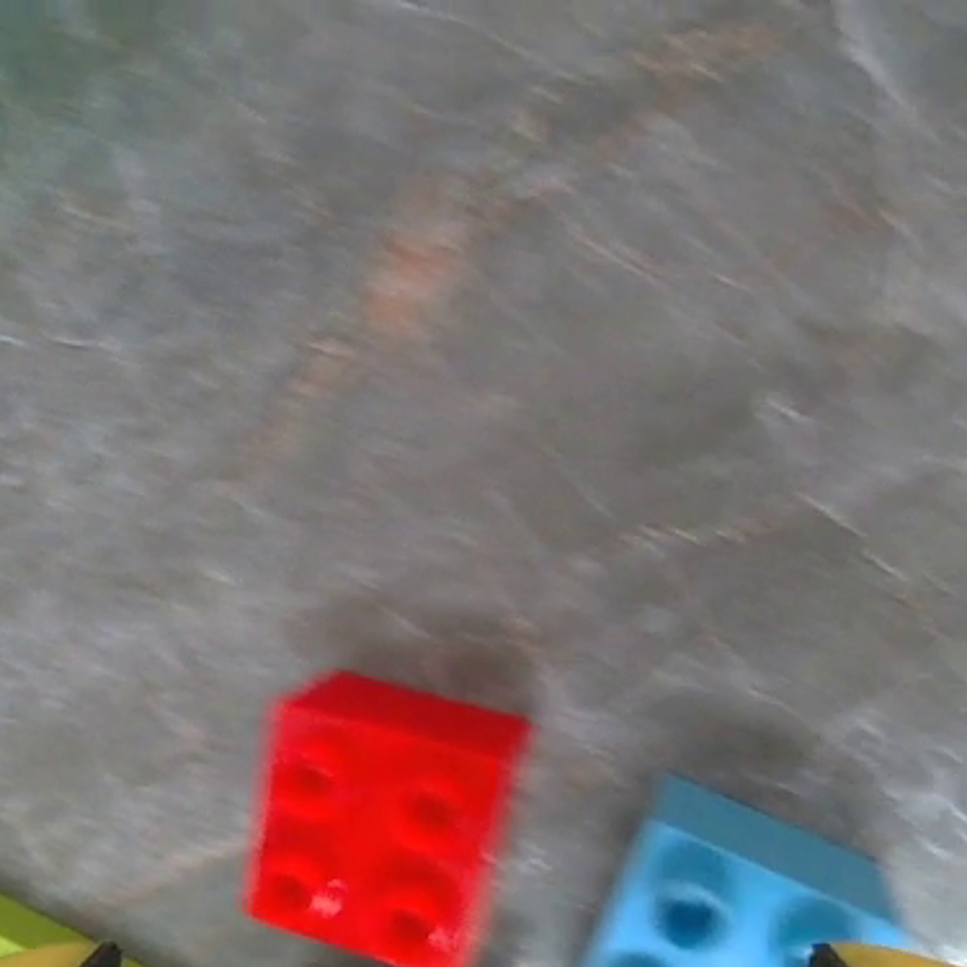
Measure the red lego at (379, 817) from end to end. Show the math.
Physical size ≈ 3.5 cm
Edge pixels: (348, 948), (410, 690)
Size in pixels = sqrt((410 - 348)^2 + (948 - 690)^2) = 265 px
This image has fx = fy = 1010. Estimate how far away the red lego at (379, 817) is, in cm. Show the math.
Distance from the camera = focal length * physical size / size in pixels = 1010 * 3.5 / 265 = 13.3 cm
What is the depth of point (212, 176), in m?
0.14
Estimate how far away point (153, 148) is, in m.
0.14
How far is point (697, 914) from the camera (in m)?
0.12
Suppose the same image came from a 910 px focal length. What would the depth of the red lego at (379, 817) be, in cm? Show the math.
Distance from the camera = focal length * physical size / size in pixels = 910 * 3.5 / 265 = 12.0 cm
